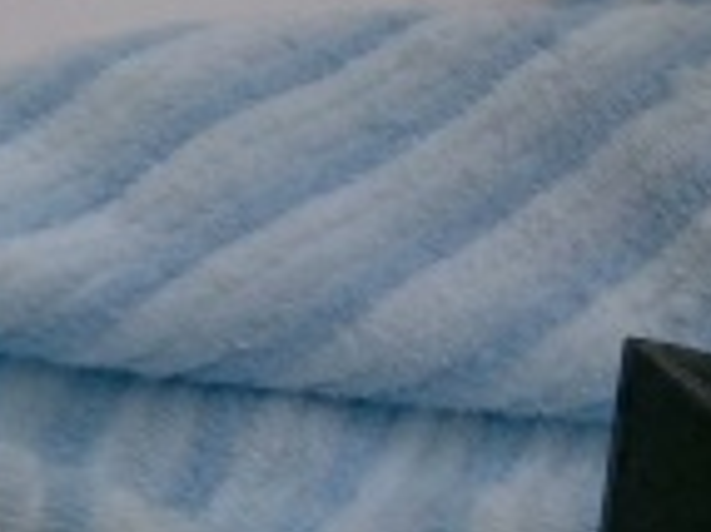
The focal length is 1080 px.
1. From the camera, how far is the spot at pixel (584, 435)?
166 millimeters
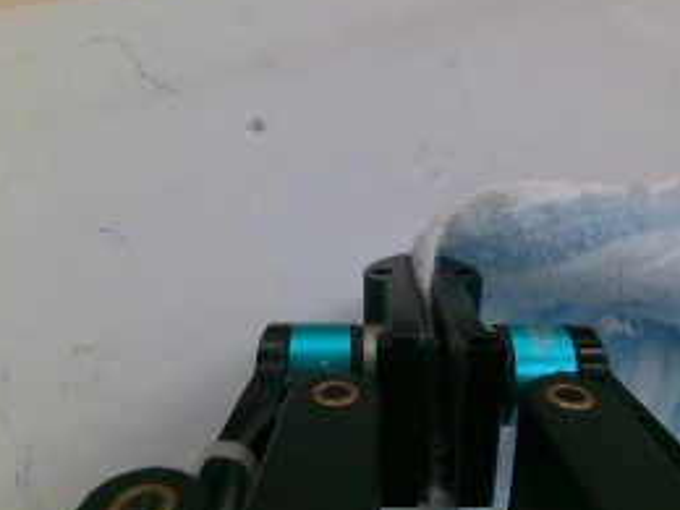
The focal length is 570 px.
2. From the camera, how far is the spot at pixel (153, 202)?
162 millimeters
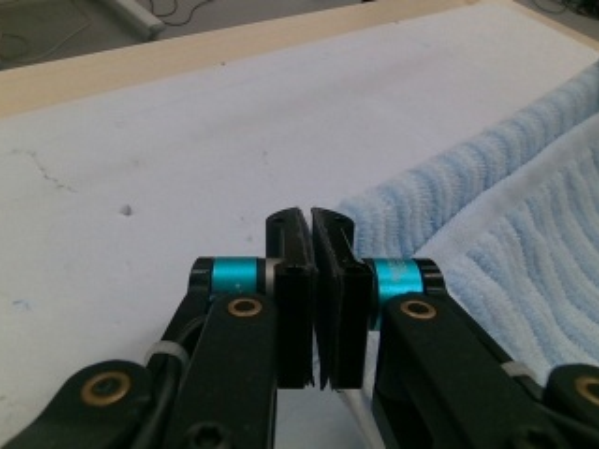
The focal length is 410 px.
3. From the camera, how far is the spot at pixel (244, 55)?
306 millimeters
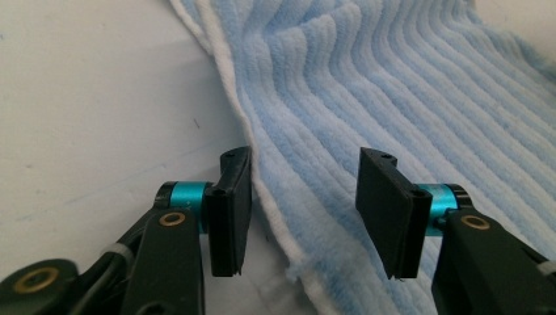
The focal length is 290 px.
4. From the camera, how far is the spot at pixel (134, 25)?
148 millimeters
